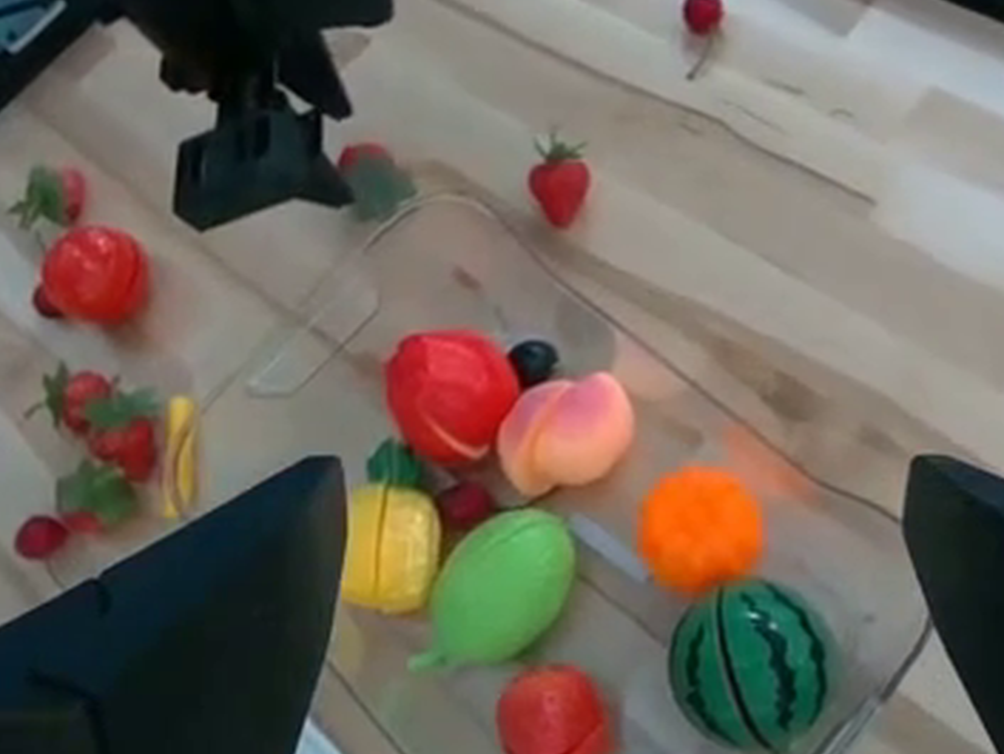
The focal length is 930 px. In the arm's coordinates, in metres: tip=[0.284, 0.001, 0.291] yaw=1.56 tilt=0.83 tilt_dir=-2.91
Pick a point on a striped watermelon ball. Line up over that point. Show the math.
Striped watermelon ball: pixel (749, 644)
Spot straight below the gripper: (769, 677)
Offset right in the picture ≈ -0.006 m
Offset up in the picture ≈ 0.011 m
Picture right, in the arm's axes = (cos(yaw), sin(yaw)) = (cos(1.56), sin(1.56)) = (0.011, 1.000)
Picture up, in the arm's axes = (-sin(yaw), cos(yaw)) = (-1.000, 0.011)
Move = offset right × picture right + offset up × picture up = -0.006 × (0.011, 1.000) + 0.011 × (-1.000, 0.011) = (-0.011, -0.006) m
Target = tip + move = (0.284, 0.001) + (-0.011, -0.006) = (0.273, -0.005) m
Length of the move = √((-0.011)² + (-0.006)²) = 0.013 m
Lined up already (within 0.02 m)? 0.013 < 0.02, so yes
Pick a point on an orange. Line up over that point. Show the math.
Orange: pixel (703, 522)
Spot straight below the gripper: (769, 677)
Offset right in the picture ≈ -0.022 m
Offset up in the picture ≈ 0.061 m
Picture right, in the arm's axes = (cos(yaw), sin(yaw)) = (cos(1.56), sin(1.56)) = (0.011, 1.000)
Picture up, in the arm's axes = (-sin(yaw), cos(yaw)) = (-1.000, 0.011)
Move = offset right × picture right + offset up × picture up = -0.022 × (0.011, 1.000) + 0.061 × (-1.000, 0.011) = (-0.061, -0.021) m
Target = tip + move = (0.284, 0.001) + (-0.061, -0.021) = (0.223, -0.020) m
Length of the move = √((-0.061)² + (-0.021)²) = 0.065 m
Lined up already (within 0.02 m)? 0.065 ≥ 0.02, so no
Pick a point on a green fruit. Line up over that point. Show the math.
Green fruit: pixel (507, 570)
Spot straight below the gripper: (769, 677)
Offset right in the picture ≈ -0.101 m
Offset up in the picture ≈ 0.044 m
Picture right, in the arm's axes = (cos(yaw), sin(yaw)) = (cos(1.56), sin(1.56)) = (0.011, 1.000)
Picture up, in the arm's axes = (-sin(yaw), cos(yaw)) = (-1.000, 0.011)
Move = offset right × picture right + offset up × picture up = -0.101 × (0.011, 1.000) + 0.044 × (-1.000, 0.011) = (-0.045, -0.101) m
Target = tip + move = (0.284, 0.001) + (-0.045, -0.101) = (0.239, -0.100) m
Length of the move = √((-0.045)² + (-0.101)²) = 0.111 m
Lined up already (within 0.02 m)? 0.111 ≥ 0.02, so no
